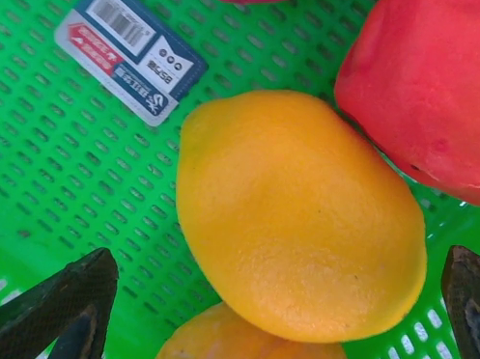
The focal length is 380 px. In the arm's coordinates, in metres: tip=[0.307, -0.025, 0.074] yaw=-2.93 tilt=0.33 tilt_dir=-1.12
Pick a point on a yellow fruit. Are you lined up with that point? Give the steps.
Yellow fruit: pixel (303, 229)
Going straight down, the gripper lands at: (280, 266)
Error right in the image ≈ 0.006 m
Error up in the image ≈ 0.010 m
Image right, in the arm's axes = (cos(yaw), sin(yaw)) = (cos(-2.93), sin(-2.93)) = (-0.978, -0.210)
Image up, in the arm's axes = (-sin(yaw), cos(yaw)) = (0.210, -0.978)
Move = error right × image right + error up × image up = 0.006 × (-0.978, -0.210) + 0.010 × (0.210, -0.978) = (-0.004, -0.011) m
Goal = tip + move = (0.307, -0.025) + (-0.004, -0.011) = (0.303, -0.036) m
Length of the move = √((-0.004)² + (-0.011)²) = 0.012 m
Lined up (within 0.02 m)? 0.012 < 0.02, so yes
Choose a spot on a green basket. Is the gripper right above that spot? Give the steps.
Green basket: pixel (66, 176)
Going straight down, the gripper lands at: (280, 266)
Error right in the image ≈ -0.096 m
Error up in the image ≈ 0.007 m
Image right, in the arm's axes = (cos(yaw), sin(yaw)) = (cos(-2.93), sin(-2.93)) = (-0.978, -0.210)
Image up, in the arm's axes = (-sin(yaw), cos(yaw)) = (0.210, -0.978)
Move = error right × image right + error up × image up = -0.096 × (-0.978, -0.210) + 0.007 × (0.210, -0.978) = (0.095, 0.013) m
Goal = tip + move = (0.307, -0.025) + (0.095, 0.013) = (0.402, -0.012) m
Length of the move = √(0.095² + 0.013²) = 0.096 m
Lined up (within 0.02 m)? 0.096 ≥ 0.02, so no
